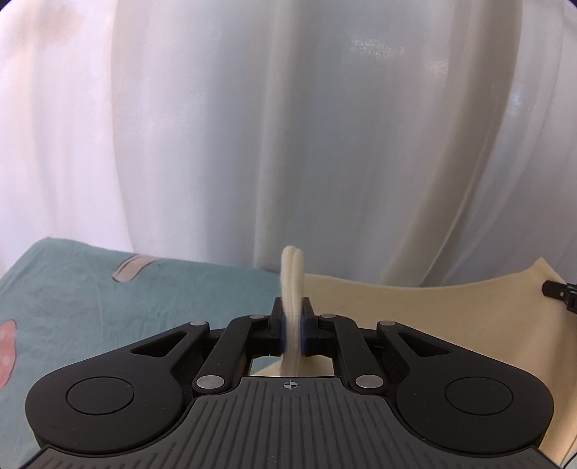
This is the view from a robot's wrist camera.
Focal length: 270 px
Query: From the camera's point of view, is the cream garment near (415, 307) or the spot at pixel (235, 374) farther away?
Result: the cream garment near (415, 307)
Query: Could you estimate how far the teal sheet near (108, 299) is from the camera? Answer in mm.
Result: 275 mm
Query: Looking at this photo, what's the depth of the spot at pixel (224, 401)? Answer in mm.
Result: 53 mm
